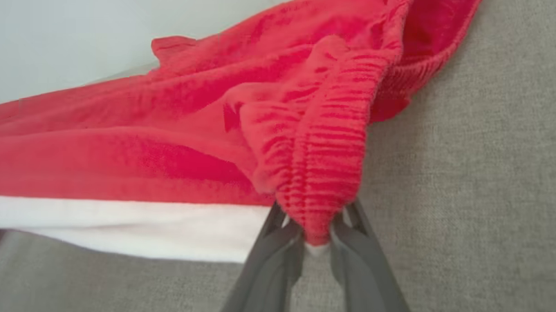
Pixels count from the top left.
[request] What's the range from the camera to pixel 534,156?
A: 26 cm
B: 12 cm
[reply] B
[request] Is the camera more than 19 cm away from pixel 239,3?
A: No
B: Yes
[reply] B
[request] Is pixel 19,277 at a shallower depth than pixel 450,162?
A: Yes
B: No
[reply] B
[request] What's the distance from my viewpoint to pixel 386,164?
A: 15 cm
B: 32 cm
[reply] A
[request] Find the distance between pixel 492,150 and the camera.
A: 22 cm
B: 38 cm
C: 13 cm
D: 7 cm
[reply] C
